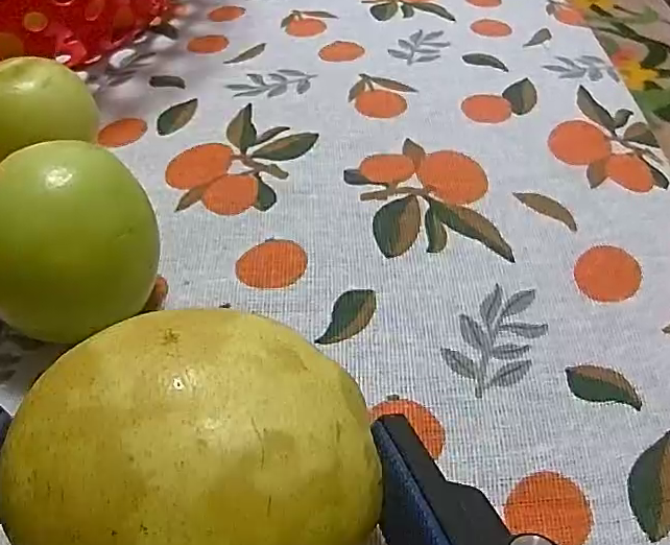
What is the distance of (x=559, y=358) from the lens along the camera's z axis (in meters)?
0.160

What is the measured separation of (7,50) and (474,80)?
0.674 ft

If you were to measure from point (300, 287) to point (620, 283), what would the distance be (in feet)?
0.309

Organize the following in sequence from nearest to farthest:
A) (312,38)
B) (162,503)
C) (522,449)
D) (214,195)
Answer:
(162,503)
(522,449)
(214,195)
(312,38)

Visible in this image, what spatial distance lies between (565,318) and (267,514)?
4.40 inches

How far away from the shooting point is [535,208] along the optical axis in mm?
200

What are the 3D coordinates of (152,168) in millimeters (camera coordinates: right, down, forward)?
(-66, -38, 225)

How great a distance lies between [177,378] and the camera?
0.299ft

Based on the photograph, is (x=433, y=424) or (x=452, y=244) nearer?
(x=433, y=424)

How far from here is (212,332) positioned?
0.100 meters

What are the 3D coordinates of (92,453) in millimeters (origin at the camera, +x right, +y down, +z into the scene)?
(-34, 27, 86)

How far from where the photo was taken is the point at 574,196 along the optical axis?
202mm

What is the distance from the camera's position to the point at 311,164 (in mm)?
220

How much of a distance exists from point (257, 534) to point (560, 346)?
10.6 centimetres

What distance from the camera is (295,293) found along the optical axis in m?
0.180

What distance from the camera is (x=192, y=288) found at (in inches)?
7.16

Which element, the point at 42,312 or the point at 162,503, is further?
the point at 42,312

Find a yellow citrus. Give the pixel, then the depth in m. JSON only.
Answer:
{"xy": [192, 473], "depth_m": 0.084}
